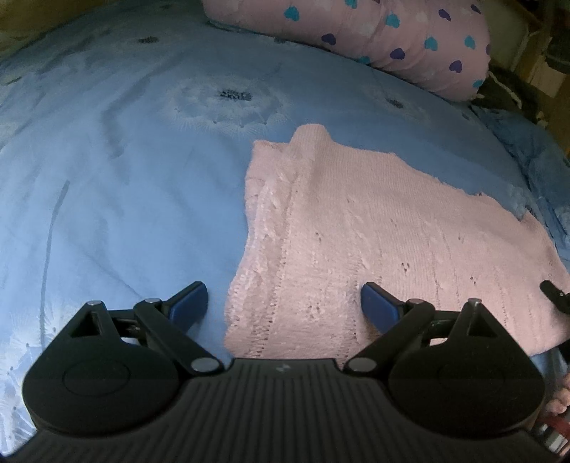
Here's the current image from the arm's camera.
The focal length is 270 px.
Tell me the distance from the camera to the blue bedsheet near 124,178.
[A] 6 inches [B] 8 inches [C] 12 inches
B
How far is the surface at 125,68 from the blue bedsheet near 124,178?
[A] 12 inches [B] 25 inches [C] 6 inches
A
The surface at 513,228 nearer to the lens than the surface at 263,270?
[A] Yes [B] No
B
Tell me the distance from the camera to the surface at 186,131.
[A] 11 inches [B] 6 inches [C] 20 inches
A
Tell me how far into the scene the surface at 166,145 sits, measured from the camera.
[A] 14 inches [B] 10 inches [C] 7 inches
B
